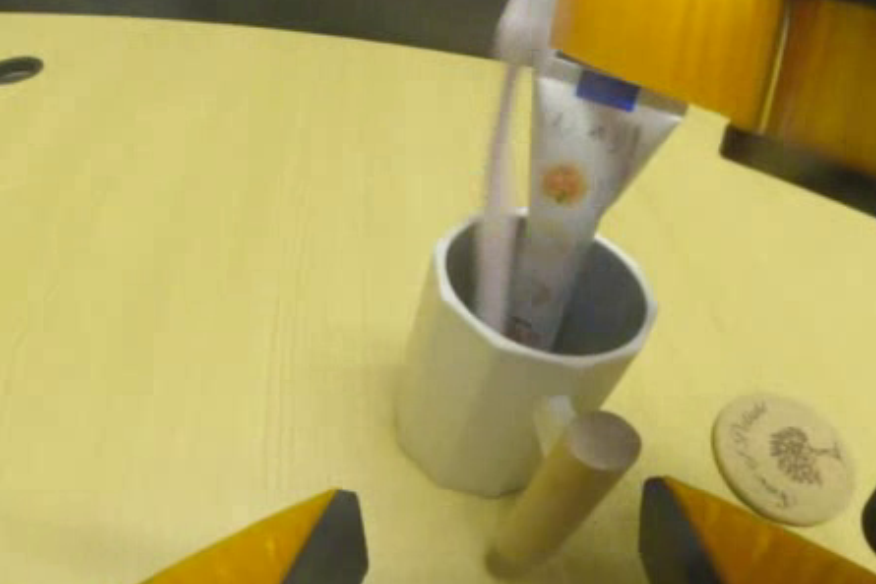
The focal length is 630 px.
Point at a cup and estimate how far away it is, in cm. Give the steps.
Pixel: (477, 382)
Edges: (412, 331), (613, 386)
Span in pixels = sqrt((613 - 412)^2 + (386 - 331)^2) = 208 px
Physical span: about 7.2 cm
Depth = focal length * physical span / span in pixels = 630 * 7.2 / 208 = 21.8 cm
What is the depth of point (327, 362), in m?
0.28
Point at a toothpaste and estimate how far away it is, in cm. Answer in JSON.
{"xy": [601, 116], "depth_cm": 17.0}
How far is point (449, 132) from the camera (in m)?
0.50
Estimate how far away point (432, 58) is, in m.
0.62
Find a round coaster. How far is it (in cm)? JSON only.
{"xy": [776, 445], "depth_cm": 30.8}
